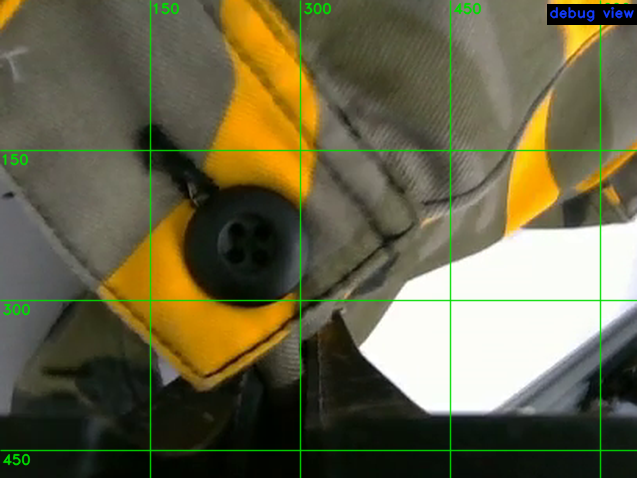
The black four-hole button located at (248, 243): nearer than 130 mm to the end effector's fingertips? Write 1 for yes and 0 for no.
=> 1
